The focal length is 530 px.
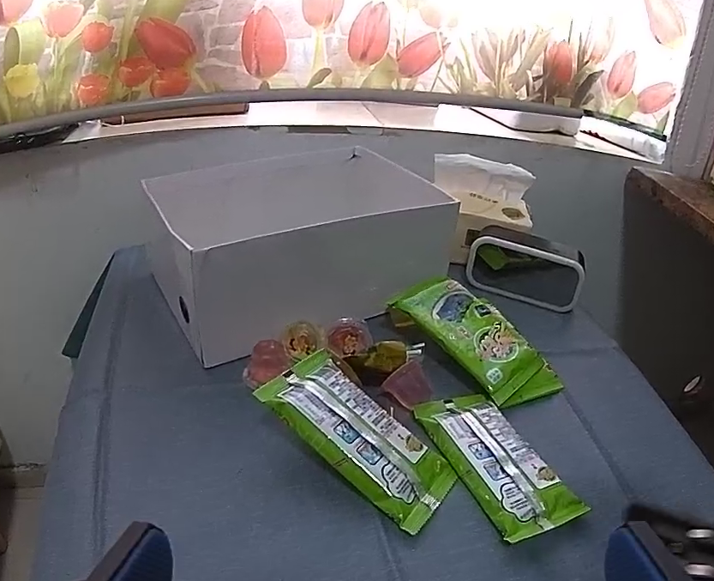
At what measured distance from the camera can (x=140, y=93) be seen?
62.8cm

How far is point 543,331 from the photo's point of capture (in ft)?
1.833

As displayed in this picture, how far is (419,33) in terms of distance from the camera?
2.266 ft

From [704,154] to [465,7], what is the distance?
1.854 feet

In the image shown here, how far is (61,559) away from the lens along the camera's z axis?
283mm

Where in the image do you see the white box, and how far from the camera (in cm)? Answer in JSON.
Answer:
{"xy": [309, 263], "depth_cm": 47.0}

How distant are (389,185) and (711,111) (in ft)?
2.267

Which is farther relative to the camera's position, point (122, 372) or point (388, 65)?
point (388, 65)

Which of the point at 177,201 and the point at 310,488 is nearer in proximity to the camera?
the point at 310,488

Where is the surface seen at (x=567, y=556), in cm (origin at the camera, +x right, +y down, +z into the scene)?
(14.9, 18.5, 31.7)

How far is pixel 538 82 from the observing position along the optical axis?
2.554 feet

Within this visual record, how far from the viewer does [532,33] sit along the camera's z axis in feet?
2.376

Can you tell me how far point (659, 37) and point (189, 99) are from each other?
78.4 centimetres

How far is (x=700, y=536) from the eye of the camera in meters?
0.157

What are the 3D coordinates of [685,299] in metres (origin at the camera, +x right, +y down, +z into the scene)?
(0.761, -0.005, 1.062)

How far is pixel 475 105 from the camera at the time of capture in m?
0.776

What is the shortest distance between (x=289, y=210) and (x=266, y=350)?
26.5cm

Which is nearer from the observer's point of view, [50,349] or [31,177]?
[31,177]
